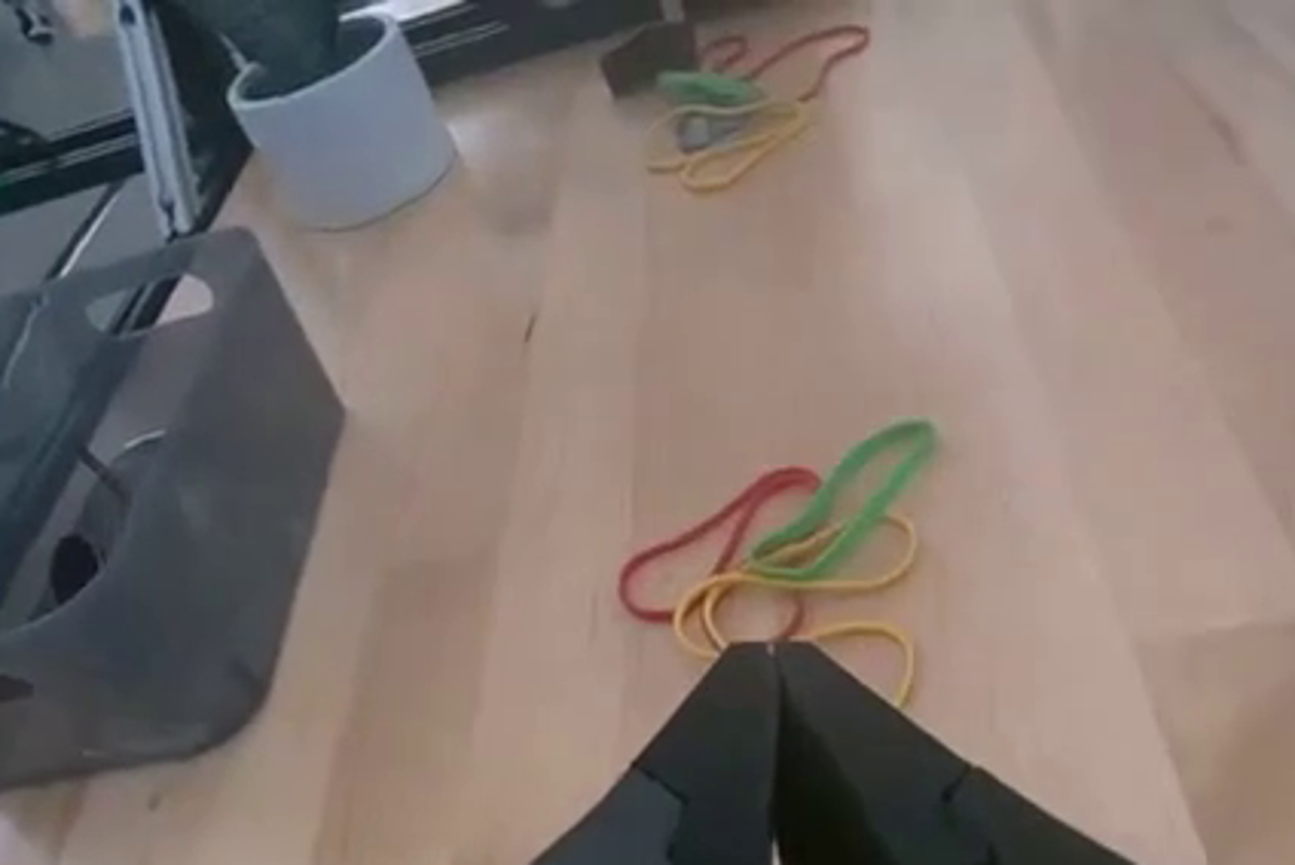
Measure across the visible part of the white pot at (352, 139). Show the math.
Physical span ≈ 9.3 cm
Opposite edges: (267, 165), (425, 85)
Span in the image = √((425 − 267)² + (165 − 85)²) = 177 px
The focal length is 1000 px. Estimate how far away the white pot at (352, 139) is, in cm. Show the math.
Depth = focal length × physical span / span in the image = 1000 × 9.3 / 177 = 52.5 cm
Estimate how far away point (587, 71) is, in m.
0.583
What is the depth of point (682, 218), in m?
0.451
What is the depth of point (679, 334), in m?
0.395
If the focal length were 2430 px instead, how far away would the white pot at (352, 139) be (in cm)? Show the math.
Depth = focal length × physical span / span in the image = 2430 × 9.3 / 177 = 127.7 cm
